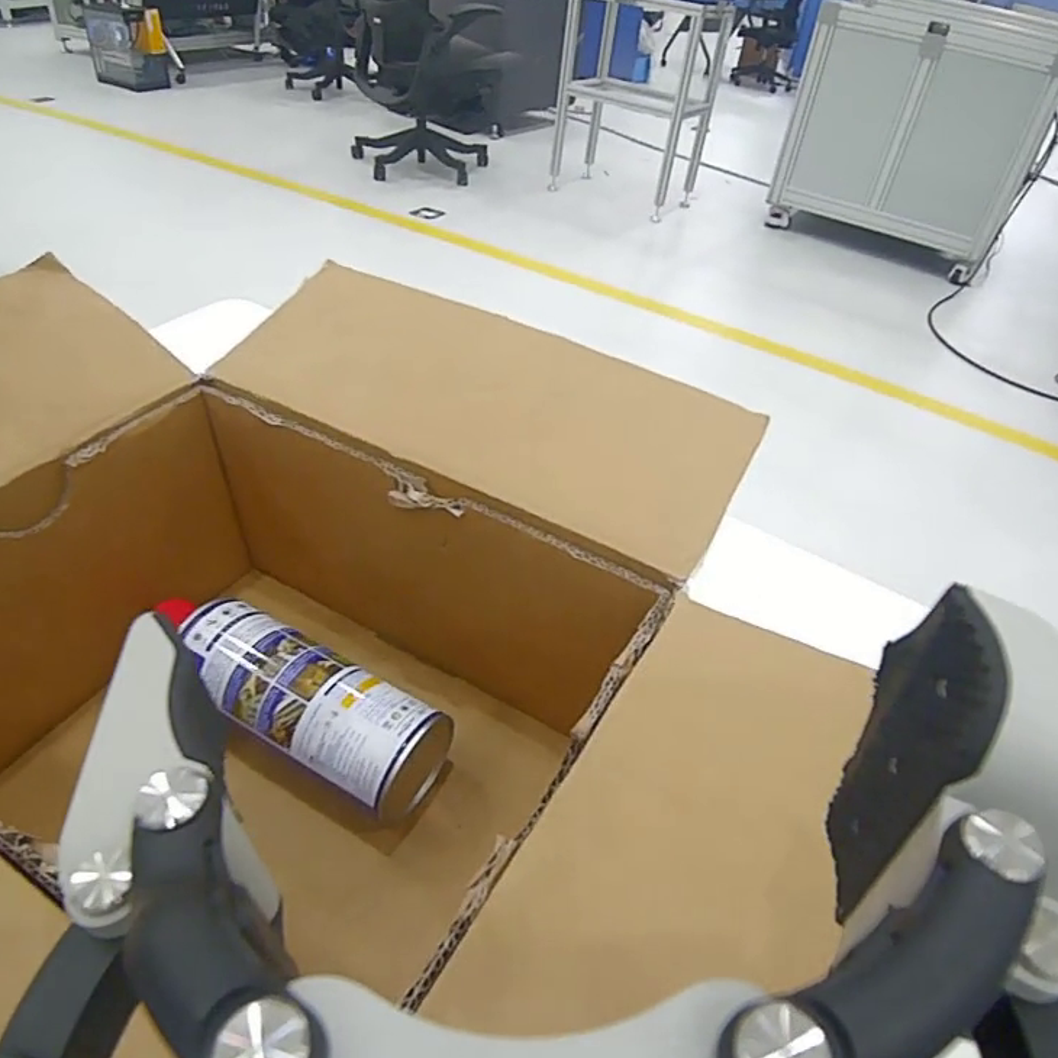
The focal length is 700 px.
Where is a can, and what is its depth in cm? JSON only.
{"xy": [318, 713], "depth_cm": 36.3}
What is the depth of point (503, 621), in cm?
39.5
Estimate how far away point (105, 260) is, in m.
2.318
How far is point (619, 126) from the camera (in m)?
4.143
